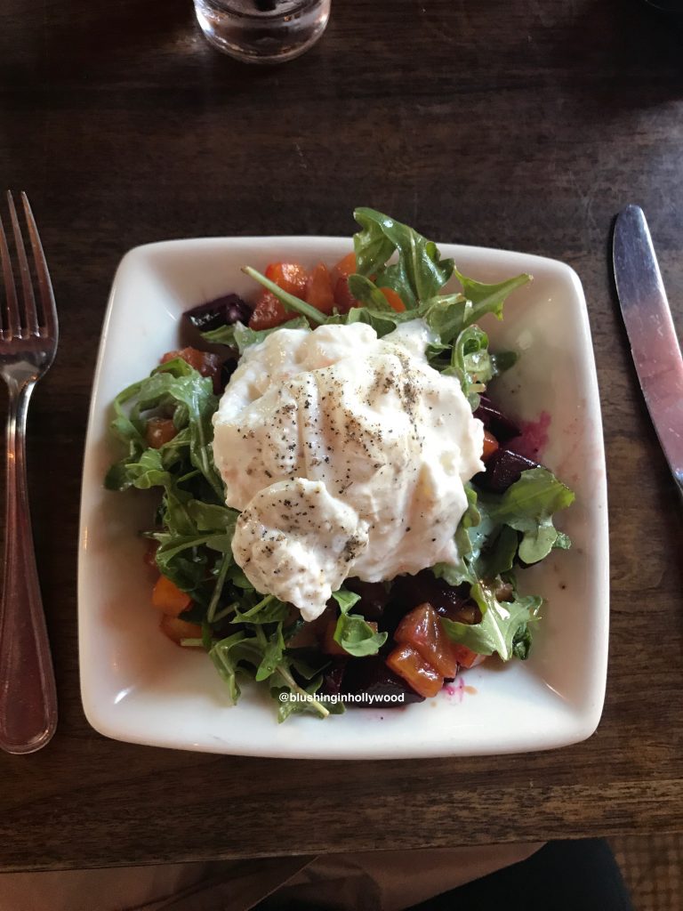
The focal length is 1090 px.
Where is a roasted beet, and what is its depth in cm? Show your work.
Location: (376, 682)
Opposite edges: (345, 671), (423, 700)
Apparent span = √((423 - 345)² + (700 - 671)²) = 83 px
Physical span ≈ 2.7 cm
Distance = focal length · physical span / apparent span = 1090 · 2.7 / 83 = 35.5 cm
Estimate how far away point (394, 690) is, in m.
0.35
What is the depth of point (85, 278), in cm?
42.3
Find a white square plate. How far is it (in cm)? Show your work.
Location: (439, 725)
Opposite edges: (82, 536), (606, 539)
Apparent span = √((606 - 82)² + (539 - 536)²) = 524 px
Physical span ≈ 17.2 cm
Distance = focal length · physical span / apparent span = 1090 · 17.2 / 524 = 35.8 cm
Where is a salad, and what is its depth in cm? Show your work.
Location: (364, 606)
Opposite edges: (341, 708), (356, 213)
Apparent span = √((356 - 341)² + (708 - 213)²) = 495 px
Physical span ≈ 16.2 cm
Distance = focal length · physical span / apparent span = 1090 · 16.2 / 495 = 35.7 cm
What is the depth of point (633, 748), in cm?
38.9
